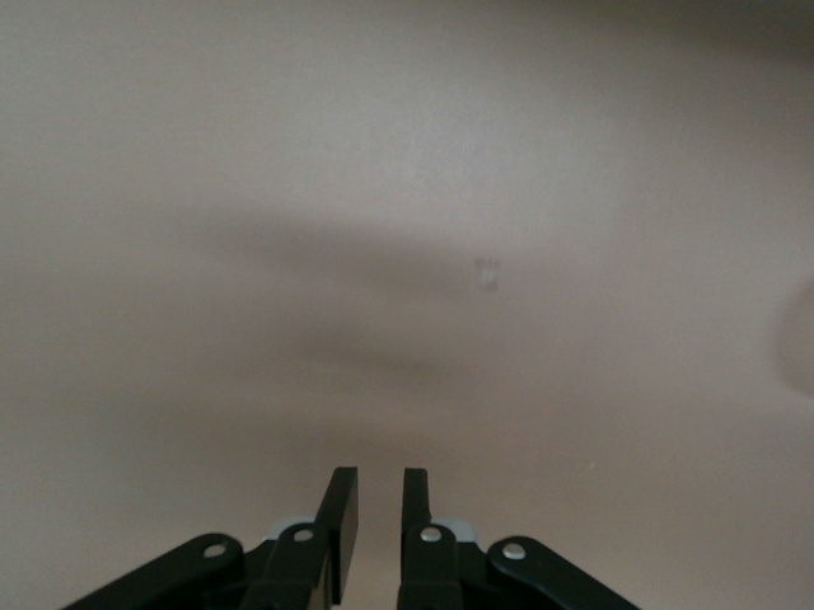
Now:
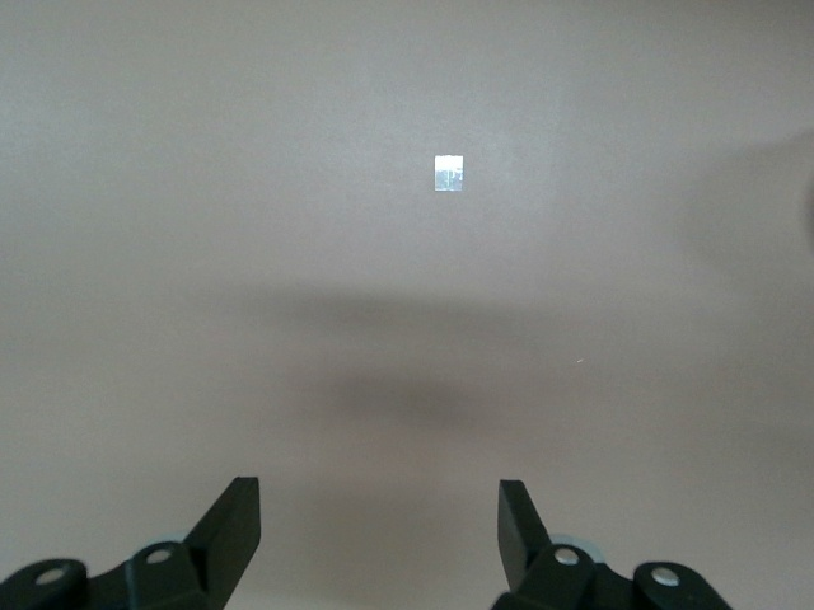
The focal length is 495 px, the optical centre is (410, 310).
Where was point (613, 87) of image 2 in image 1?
[659, 210]
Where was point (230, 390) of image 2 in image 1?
[238, 466]
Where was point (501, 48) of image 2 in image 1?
[553, 160]
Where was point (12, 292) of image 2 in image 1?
[8, 351]
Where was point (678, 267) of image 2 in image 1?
[695, 386]
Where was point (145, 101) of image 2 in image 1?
[172, 170]
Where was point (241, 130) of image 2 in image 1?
[273, 211]
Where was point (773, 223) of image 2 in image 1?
[790, 353]
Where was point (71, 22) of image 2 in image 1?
[98, 80]
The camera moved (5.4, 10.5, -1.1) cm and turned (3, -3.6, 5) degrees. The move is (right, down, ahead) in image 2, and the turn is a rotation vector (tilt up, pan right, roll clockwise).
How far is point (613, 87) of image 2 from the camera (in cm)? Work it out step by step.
In image 1: (659, 210)
Lens distortion: small
Without the rotation = (659, 210) rotated by (-3, 3.6, -5) degrees = (687, 211)
Disparity in y = 211 - 87 = 124 px
Pixels from centre = 211 - 310 = -99 px
Depth = (focal length * move down - pixels from centre * move ahead) / disparity = (495 * 10.5 - (-99) * (-1.1)) / 124 = (5197.5 - 108.9) / 124 = 5088.6 / 124 = 41.0 cm
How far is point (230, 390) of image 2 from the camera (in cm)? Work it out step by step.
In image 1: (238, 466)
Lens distortion: small
Without the rotation = (238, 466) rotated by (-3, 3.6, -5) degrees = (285, 505)
Disparity in y = 505 - 390 = 115 px
Pixels from centre = 505 - 310 = 195 px
Depth = (focal length * move down - pixels from centre * move ahead) / disparity = (495 * 10.5 - 195 * (-1.1)) / 115 = (5197.5 - (-214.5)) / 115 = 5412 / 115 = 47.1 cm
